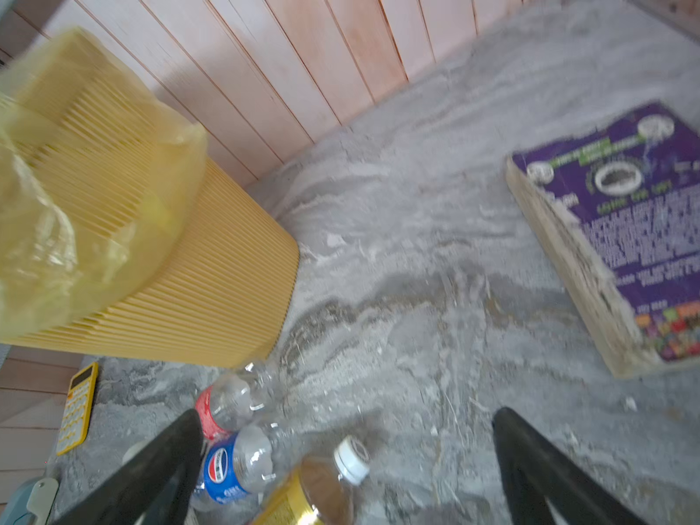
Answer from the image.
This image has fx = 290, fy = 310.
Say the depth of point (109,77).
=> 22.5 cm.
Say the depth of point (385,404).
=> 29.4 cm.
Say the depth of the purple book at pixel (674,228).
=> 21.6 cm.
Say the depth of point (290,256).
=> 41.6 cm.
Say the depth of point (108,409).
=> 53.2 cm.
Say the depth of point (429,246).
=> 33.8 cm.
